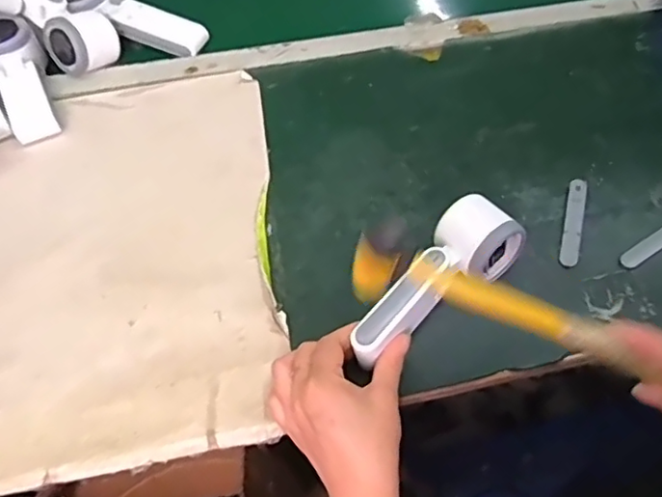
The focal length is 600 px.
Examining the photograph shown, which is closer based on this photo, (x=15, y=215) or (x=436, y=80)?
(x=15, y=215)

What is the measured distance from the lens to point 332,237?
521mm

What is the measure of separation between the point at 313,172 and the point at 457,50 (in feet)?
0.775

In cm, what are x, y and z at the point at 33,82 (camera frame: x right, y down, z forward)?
(-30.7, -17.3, 66.5)

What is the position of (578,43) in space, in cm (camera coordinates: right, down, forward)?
(27.8, -23.0, 64.1)

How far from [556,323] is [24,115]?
56.2 centimetres

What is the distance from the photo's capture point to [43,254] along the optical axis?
1.815ft

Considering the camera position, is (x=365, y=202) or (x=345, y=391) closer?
(x=345, y=391)

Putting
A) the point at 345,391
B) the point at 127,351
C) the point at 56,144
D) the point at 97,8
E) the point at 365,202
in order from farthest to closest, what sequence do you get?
the point at 97,8, the point at 56,144, the point at 365,202, the point at 127,351, the point at 345,391

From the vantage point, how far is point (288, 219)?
1.785 ft

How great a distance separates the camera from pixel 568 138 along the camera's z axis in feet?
1.856

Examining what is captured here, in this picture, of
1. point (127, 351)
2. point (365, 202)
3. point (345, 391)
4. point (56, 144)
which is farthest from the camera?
point (56, 144)

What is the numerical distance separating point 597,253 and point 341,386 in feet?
0.837

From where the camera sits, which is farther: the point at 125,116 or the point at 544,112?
the point at 125,116

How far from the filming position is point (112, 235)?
55.2 cm

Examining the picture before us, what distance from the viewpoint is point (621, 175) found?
0.531m

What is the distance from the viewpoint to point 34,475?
1.435 ft

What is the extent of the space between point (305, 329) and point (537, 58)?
0.405 metres

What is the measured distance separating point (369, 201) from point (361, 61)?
8.07 inches

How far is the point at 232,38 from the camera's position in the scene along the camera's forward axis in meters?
1.653

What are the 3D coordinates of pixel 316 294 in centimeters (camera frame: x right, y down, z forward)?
(-1.1, 3.8, 49.6)

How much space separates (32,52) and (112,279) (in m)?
0.325

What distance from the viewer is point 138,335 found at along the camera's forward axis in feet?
1.626
